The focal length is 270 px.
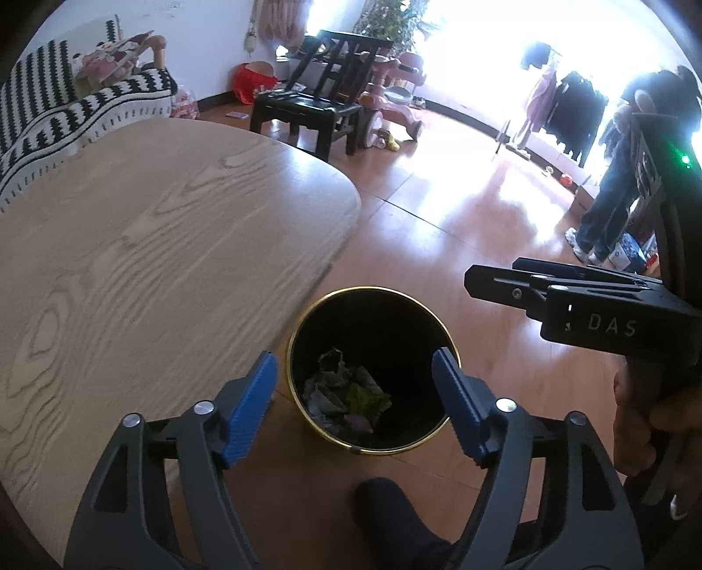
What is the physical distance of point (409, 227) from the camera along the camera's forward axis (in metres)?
0.96

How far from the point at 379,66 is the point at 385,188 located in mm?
642

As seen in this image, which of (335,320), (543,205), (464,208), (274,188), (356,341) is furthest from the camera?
(543,205)

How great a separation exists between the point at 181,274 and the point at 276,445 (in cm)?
44.8

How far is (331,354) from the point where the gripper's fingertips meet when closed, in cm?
37.7

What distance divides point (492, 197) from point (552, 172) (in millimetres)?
2004

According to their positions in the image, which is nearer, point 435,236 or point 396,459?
point 396,459

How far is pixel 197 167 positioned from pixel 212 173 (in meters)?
0.03

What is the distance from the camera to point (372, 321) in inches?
17.89

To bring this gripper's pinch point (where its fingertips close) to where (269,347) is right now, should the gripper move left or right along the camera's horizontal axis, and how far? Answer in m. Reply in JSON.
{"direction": "left", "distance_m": 0.045}

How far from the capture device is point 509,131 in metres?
2.23

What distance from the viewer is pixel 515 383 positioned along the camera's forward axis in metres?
0.64

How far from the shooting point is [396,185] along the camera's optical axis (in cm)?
113.3

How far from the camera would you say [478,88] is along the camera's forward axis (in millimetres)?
2197

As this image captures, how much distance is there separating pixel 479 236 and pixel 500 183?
849mm

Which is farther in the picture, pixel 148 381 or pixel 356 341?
pixel 356 341

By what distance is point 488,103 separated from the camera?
2.27 metres

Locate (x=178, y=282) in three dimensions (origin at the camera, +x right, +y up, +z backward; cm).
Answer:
(-11.0, 0.1, -14.6)

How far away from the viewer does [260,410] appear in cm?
8.5

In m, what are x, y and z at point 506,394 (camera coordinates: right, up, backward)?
(0.423, -0.303, -0.611)

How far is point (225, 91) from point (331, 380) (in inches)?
85.87

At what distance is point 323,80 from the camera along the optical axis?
103.7 centimetres

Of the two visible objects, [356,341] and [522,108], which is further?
[522,108]

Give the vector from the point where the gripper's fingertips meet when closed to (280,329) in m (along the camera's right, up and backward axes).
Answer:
(-0.040, 0.009, -0.015)

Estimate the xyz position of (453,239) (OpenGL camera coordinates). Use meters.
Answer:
(0.384, 0.172, -0.974)

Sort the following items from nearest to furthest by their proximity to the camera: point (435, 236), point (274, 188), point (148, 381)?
point (148, 381) → point (274, 188) → point (435, 236)

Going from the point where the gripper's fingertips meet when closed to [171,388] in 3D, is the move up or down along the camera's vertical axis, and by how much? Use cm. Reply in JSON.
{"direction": "down", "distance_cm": 1.9}
